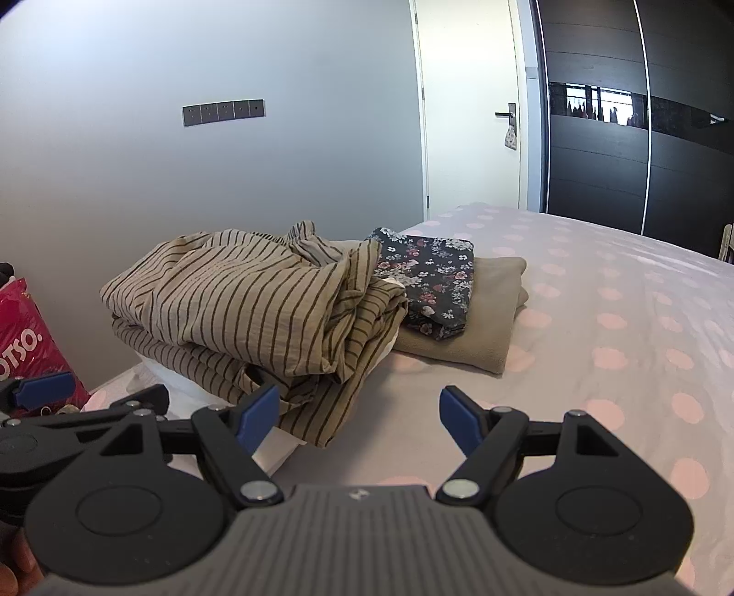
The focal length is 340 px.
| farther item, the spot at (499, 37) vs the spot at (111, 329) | The spot at (499, 37). |
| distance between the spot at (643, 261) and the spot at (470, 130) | 67.2 inches. |
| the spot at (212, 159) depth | 49.3 inches. |
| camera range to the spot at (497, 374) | 18.5 inches. |
